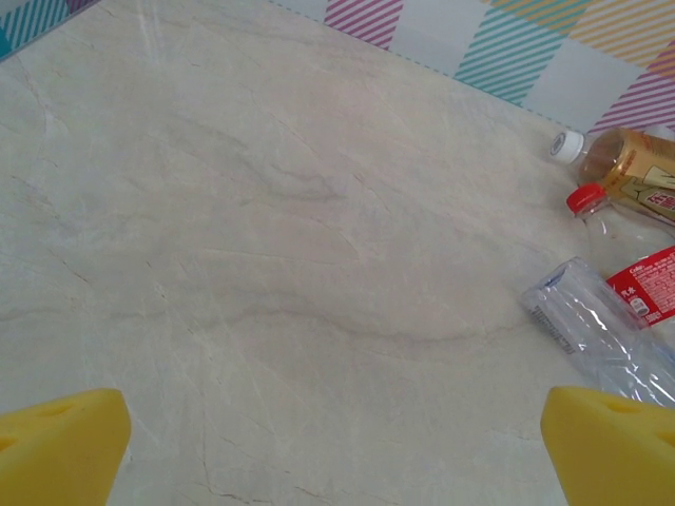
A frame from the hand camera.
Stitching this image onto the left end of a panorama, would the red cap at (x=586, y=196) sit nearer the stitch line than the far edge?
Answer:
Yes
If a level laser beam moves upward across the image from its bottom, which of the red cap at (x=586, y=196) or the crushed bottle at (x=596, y=327) does it cross first?
Answer:
The crushed bottle
Gust hitting the red label at (x=649, y=290) on its centre-facing side: would it move right or left in the photo?
Answer:
Right
The amber bottle at (x=633, y=157) would linger in the frame longest under a pan in which direction, right or left?
Answer:
Right
Should an alarm that triggers when the amber bottle at (x=633, y=157) is left of the gripper in the camera view stay silent?
Answer:
Yes
